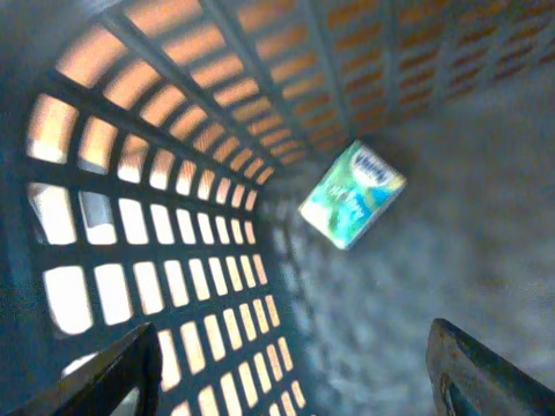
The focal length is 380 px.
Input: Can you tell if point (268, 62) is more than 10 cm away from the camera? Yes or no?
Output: yes
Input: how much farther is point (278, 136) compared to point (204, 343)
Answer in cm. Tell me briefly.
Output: With point (204, 343) set to zero depth, point (278, 136) sits at 6.5 cm.
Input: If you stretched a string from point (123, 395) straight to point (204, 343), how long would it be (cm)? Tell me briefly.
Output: The distance separating point (123, 395) and point (204, 343) is roughly 13.7 cm.
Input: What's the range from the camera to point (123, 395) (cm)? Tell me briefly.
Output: From the viewpoint of this photo, point (123, 395) is 8.1 cm away.
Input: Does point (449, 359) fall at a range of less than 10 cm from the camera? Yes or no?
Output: yes
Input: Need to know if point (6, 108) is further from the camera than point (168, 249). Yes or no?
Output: no
